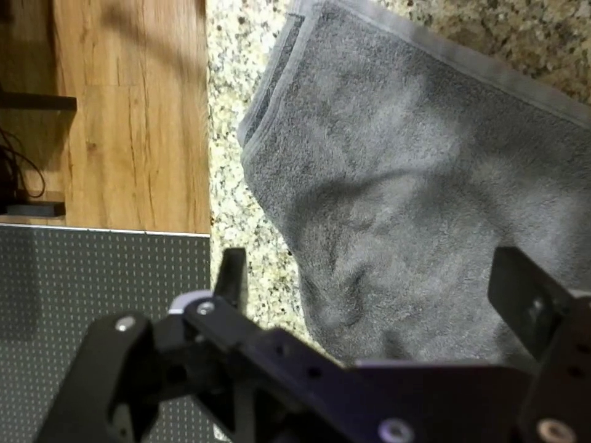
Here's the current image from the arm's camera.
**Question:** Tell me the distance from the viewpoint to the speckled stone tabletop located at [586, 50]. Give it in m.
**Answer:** around 0.382m

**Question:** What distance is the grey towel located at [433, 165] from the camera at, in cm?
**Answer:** around 39.1cm

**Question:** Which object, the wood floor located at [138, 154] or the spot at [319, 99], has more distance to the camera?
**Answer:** the wood floor located at [138, 154]

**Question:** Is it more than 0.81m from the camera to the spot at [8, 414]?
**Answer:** yep

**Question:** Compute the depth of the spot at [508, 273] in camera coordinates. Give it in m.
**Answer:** around 0.150m

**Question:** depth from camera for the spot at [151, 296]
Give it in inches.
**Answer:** around 57.1in

